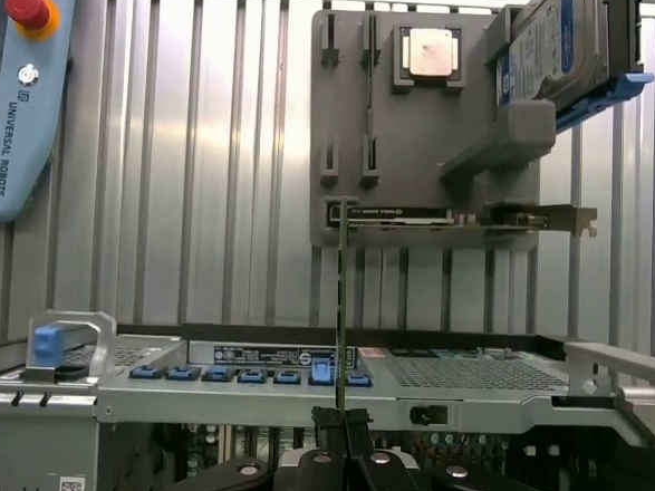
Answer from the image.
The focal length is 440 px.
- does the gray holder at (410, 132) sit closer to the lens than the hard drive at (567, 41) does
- no
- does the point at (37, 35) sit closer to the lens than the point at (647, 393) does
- no
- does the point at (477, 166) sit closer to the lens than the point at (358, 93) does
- yes
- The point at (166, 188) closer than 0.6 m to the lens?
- yes
